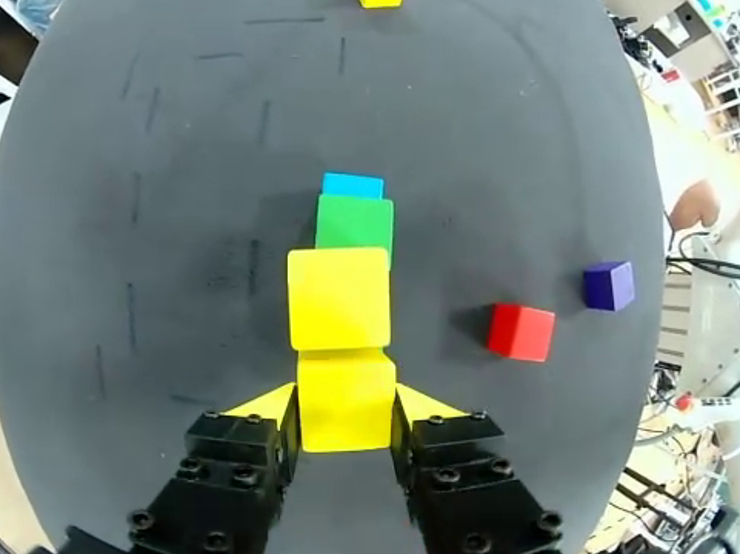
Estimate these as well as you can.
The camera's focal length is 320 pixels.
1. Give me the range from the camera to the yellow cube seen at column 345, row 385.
95mm
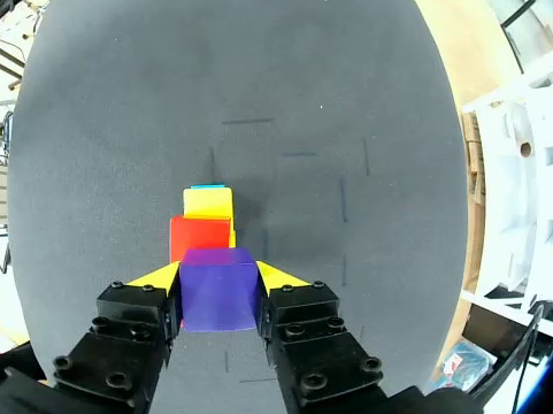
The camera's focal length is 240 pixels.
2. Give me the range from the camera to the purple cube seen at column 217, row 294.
99mm
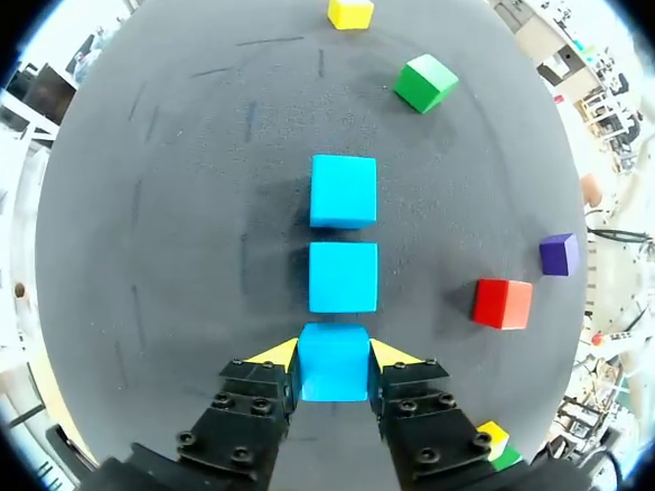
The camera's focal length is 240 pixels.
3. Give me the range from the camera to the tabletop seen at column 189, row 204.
125mm
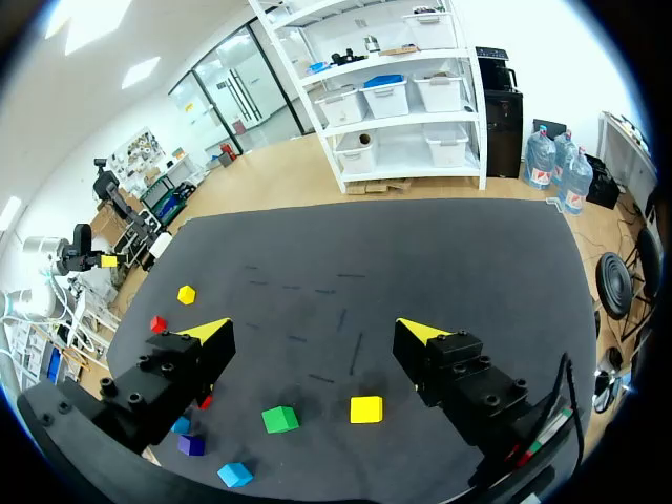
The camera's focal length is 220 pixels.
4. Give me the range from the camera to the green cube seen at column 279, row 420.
197mm
